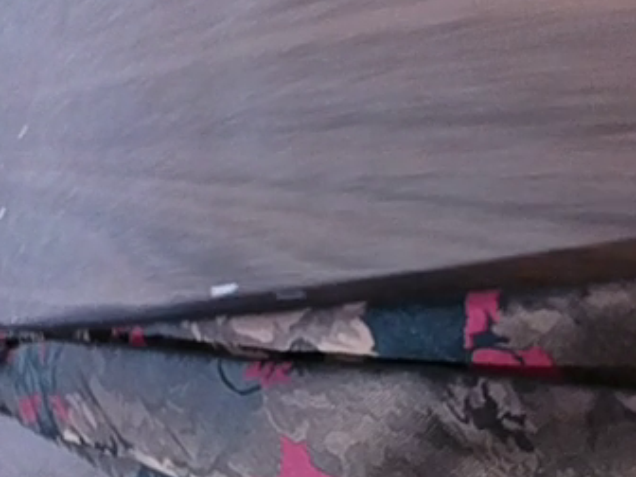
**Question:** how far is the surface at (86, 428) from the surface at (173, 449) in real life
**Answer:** Roughly 6.0 cm in a straight line.

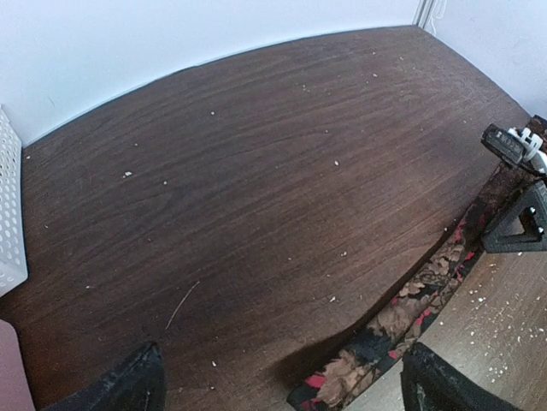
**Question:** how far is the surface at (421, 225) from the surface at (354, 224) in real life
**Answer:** Roughly 8.2 cm in a straight line.

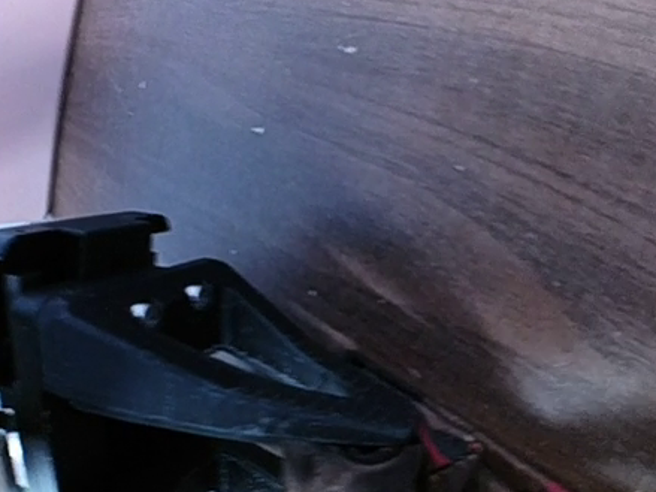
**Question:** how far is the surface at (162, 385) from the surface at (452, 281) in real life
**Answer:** Roughly 6.6 cm in a straight line.

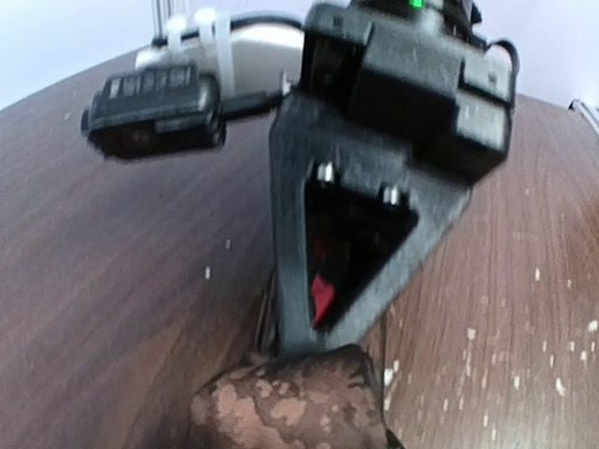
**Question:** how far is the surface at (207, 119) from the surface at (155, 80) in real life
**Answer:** Roughly 2.5 cm in a straight line.

